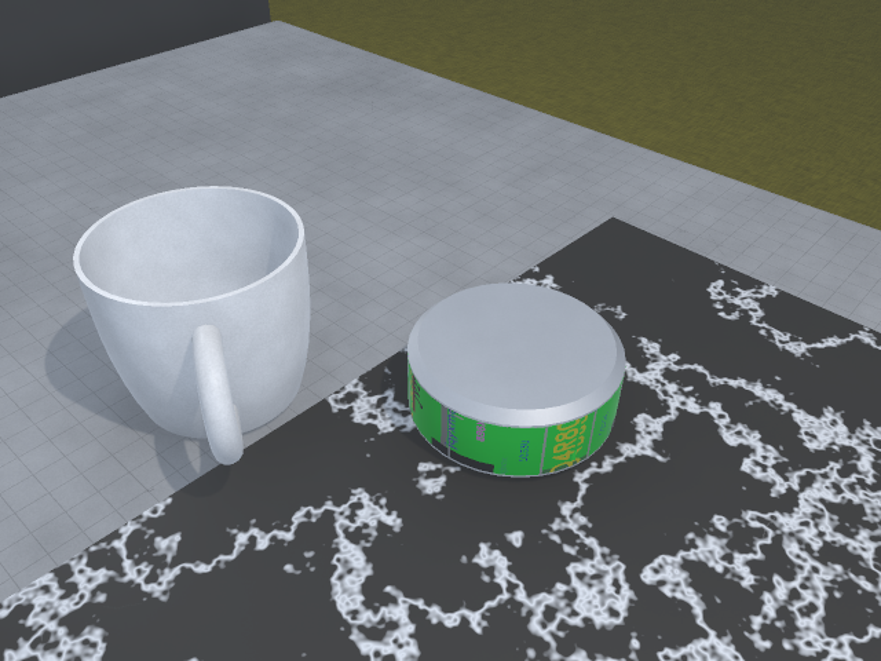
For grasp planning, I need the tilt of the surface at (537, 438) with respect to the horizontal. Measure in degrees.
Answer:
90 degrees.
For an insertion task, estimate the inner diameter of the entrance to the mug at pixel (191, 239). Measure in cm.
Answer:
7.9 cm.
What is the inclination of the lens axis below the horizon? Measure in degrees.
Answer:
39 degrees.
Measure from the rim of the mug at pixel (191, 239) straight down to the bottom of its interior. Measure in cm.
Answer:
6.3 cm.
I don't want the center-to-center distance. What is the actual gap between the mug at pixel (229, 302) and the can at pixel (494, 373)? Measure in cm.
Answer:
4.1 cm.
